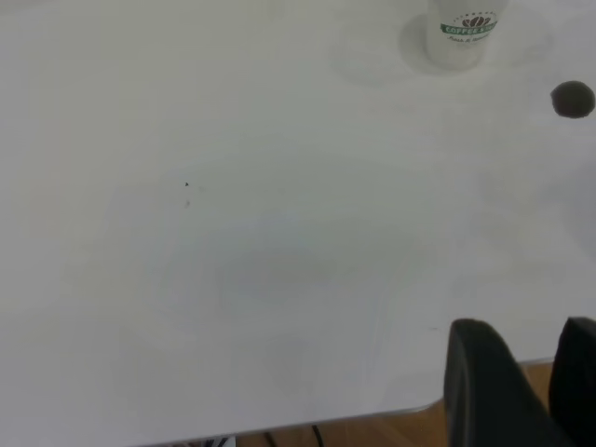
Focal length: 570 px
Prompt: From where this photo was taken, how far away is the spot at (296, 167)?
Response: around 565 mm

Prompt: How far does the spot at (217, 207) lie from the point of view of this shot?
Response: around 548 mm

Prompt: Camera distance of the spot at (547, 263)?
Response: around 510 mm

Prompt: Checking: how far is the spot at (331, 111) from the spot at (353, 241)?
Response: around 152 mm

